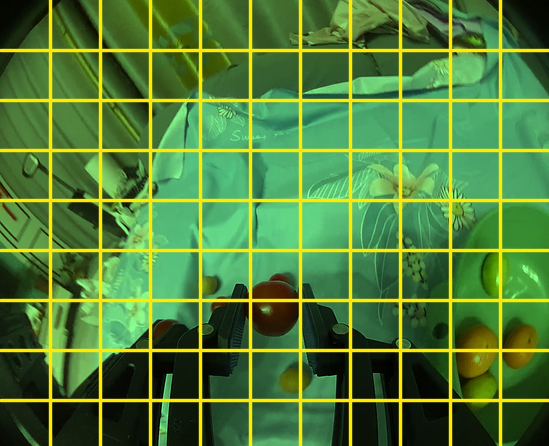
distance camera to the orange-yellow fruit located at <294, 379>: 6.2 in
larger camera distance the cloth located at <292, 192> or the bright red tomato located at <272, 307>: the cloth
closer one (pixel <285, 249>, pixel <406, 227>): pixel <406, 227>
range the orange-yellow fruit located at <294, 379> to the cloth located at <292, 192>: 9.3 in
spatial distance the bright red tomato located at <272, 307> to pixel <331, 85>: 19.6 in
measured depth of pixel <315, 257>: 9.8 in
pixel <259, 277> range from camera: 10.4 in
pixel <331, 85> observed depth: 15.3 in
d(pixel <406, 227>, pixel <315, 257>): 4.4 in
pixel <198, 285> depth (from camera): 11.1 in
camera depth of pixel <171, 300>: 11.9 in
